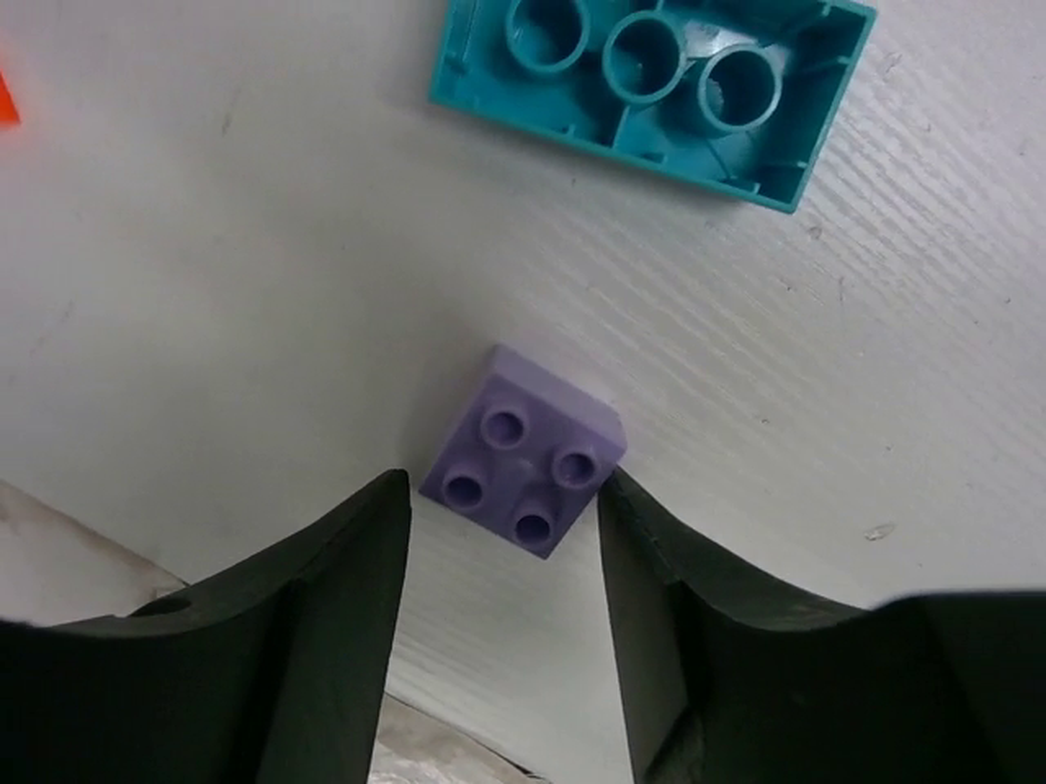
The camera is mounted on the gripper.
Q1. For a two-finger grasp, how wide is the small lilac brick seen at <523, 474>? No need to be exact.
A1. 30 mm

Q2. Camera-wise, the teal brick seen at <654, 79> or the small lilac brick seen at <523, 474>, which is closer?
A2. The teal brick

